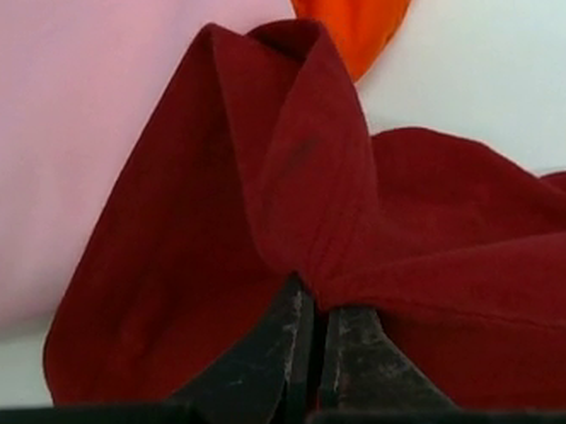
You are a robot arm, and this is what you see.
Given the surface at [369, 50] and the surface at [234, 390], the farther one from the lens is the surface at [369, 50].
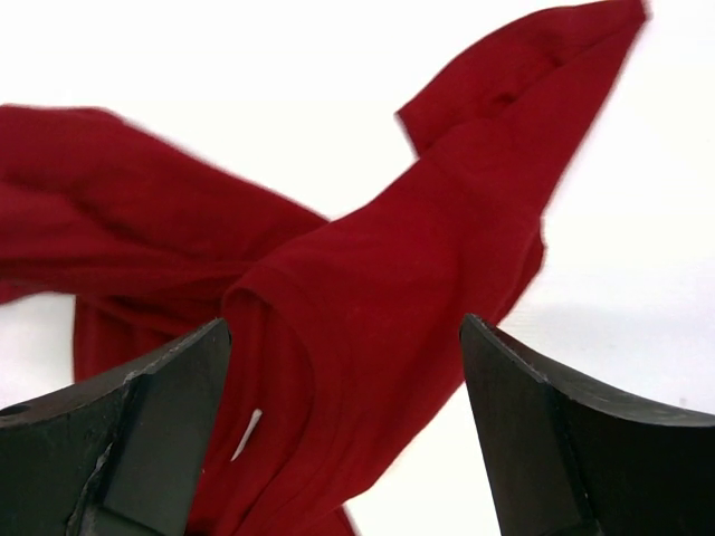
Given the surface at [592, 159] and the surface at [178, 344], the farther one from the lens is the surface at [592, 159].
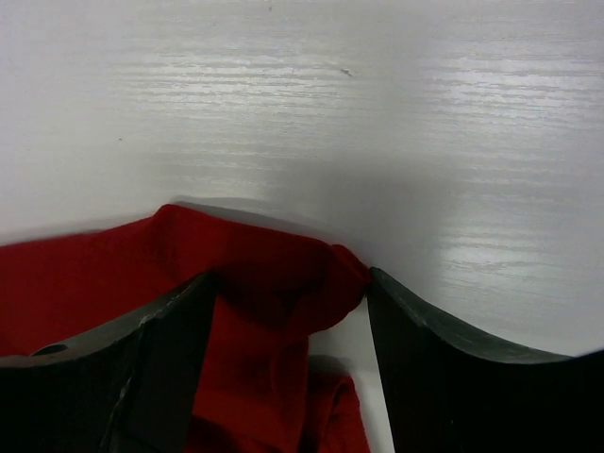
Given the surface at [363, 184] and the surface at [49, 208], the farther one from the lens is the surface at [49, 208].
